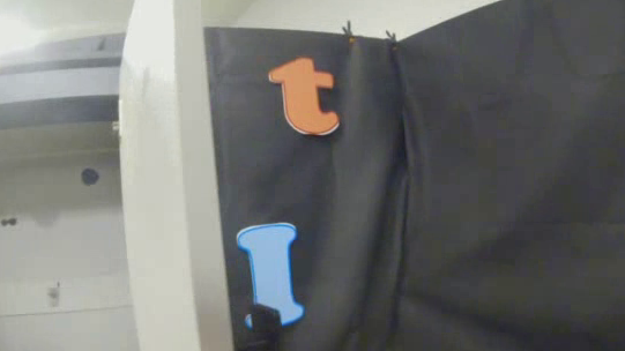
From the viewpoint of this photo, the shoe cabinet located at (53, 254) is 60 cm away.
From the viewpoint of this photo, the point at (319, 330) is 91 cm away.
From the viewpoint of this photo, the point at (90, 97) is 45 cm away.
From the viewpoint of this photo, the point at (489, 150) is 83 cm away.
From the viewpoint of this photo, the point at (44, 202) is 61 cm away.
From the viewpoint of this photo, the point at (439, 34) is 98 cm away.
